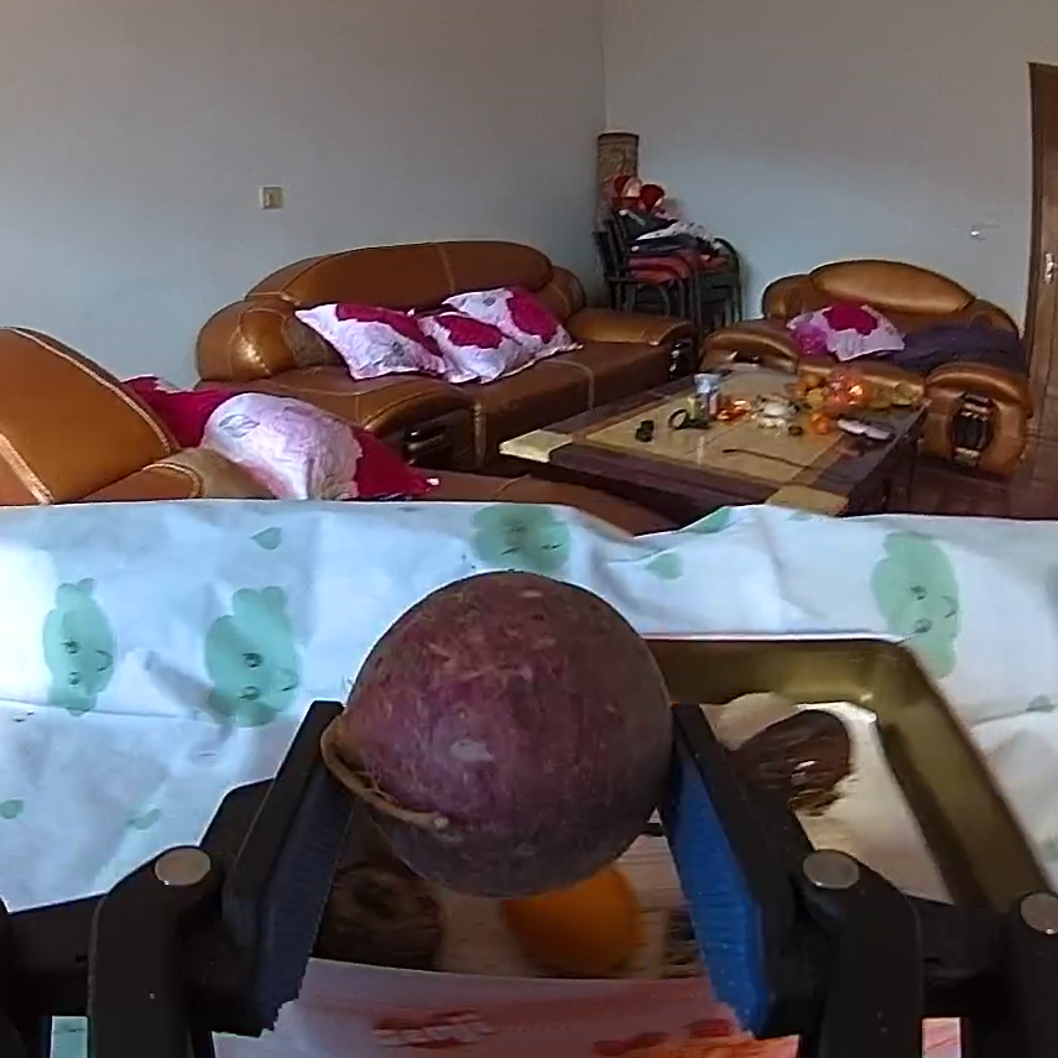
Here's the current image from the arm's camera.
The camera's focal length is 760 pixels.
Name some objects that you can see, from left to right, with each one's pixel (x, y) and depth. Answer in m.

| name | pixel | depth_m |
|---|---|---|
| brown leather sofa | [258, 339] | 2.412 |
| pink and white pillow | [373, 342] | 2.380 |
| pink and white pillow | [380, 472] | 1.522 |
| pink and white pillow | [473, 349] | 2.669 |
| pink and white pillow | [519, 314] | 3.067 |
| coffee table | [629, 448] | 1.696 |
| pink and white pillow | [847, 332] | 3.148 |
| brown leather sofa | [981, 417] | 2.703 |

